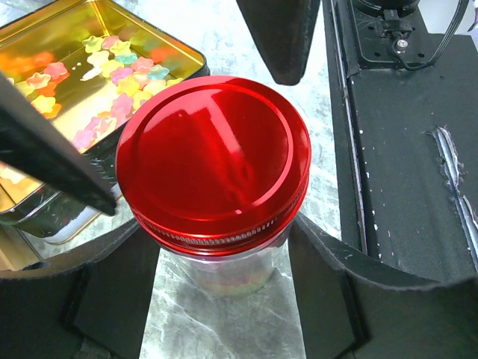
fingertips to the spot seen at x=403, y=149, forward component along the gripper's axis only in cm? 9 cm.
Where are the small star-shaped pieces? In the gold-coloured tin
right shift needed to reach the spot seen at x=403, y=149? Yes.
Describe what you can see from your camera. A clear jar with a shiny red lid stands between black gripper fingers on a grey marbled surface, beside an open gold-lined tin of colourful star-shaped pieces.
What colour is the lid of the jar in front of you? The jar's lid is shiny red.
